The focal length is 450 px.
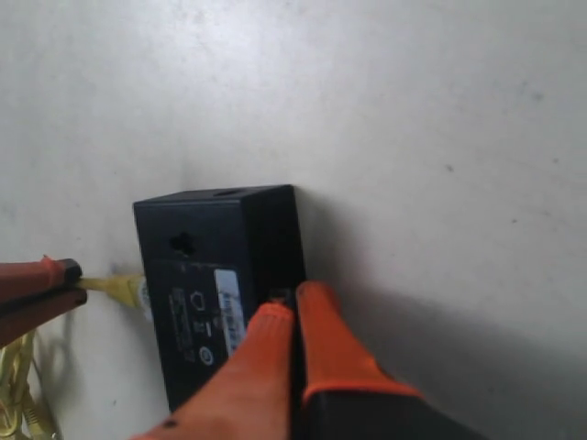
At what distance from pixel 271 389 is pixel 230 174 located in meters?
0.089

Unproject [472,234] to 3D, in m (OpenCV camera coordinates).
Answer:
(0.042, 0.008, 0.105)

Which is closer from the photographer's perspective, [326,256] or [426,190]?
[426,190]

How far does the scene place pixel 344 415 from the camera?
6.4 centimetres

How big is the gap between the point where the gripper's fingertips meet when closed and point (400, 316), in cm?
2.7

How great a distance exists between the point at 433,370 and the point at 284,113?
0.266 feet

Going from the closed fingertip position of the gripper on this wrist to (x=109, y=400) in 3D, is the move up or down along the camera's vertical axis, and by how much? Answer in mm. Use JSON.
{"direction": "down", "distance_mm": 69}

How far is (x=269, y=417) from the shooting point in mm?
64

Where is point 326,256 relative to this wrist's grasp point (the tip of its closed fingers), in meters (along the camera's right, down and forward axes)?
(0.009, -0.017, 0.012)

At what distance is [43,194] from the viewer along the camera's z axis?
238mm

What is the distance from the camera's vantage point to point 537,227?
9.7 cm

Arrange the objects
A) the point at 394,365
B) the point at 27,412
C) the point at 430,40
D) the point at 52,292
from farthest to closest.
the point at 27,412 > the point at 52,292 > the point at 394,365 > the point at 430,40

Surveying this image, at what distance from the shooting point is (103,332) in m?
0.226

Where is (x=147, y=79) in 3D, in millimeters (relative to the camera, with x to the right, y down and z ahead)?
(-53, -45, 167)

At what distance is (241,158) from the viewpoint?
14.6 centimetres

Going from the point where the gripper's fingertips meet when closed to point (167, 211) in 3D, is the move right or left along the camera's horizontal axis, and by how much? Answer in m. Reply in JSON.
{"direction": "left", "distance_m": 0.036}

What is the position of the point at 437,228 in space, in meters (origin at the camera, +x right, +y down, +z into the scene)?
(0.035, 0.007, 0.110)

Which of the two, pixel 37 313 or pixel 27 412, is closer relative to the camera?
pixel 37 313

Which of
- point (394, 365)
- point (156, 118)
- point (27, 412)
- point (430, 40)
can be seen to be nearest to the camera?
point (430, 40)

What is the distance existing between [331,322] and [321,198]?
43mm

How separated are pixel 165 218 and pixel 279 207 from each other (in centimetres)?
3.2

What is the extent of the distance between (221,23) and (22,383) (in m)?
0.241

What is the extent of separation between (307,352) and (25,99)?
214 mm

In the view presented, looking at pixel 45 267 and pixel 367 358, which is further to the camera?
pixel 45 267

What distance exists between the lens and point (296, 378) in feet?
0.345

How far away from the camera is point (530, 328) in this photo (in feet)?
0.334

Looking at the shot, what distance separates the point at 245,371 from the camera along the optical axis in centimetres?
7.8
